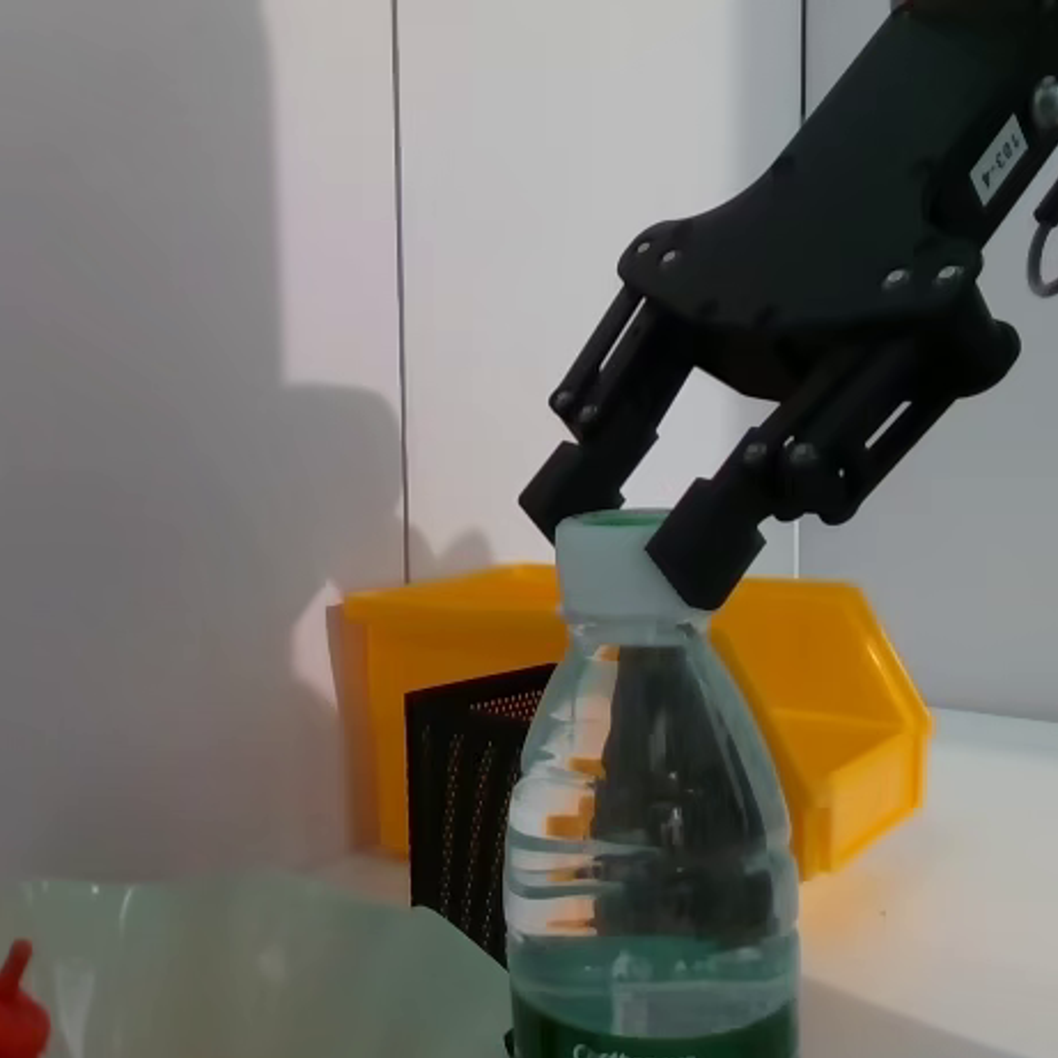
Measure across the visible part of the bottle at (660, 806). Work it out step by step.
Actual size ~ 5.4 cm
Edge pixels: (510, 806), (783, 806)
Size in the image = 783 - 510 = 273 px
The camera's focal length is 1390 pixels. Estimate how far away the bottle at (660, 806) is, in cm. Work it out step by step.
Distance from the camera = focal length * actual size / size in the image = 1390 * 5.4 / 273 = 27.5 cm
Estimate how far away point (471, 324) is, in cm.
69.6
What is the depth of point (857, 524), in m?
0.972
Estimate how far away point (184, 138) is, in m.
0.550
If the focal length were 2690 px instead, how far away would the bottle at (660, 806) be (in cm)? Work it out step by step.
Distance from the camera = focal length * actual size / size in the image = 2690 * 5.4 / 273 = 53.2 cm
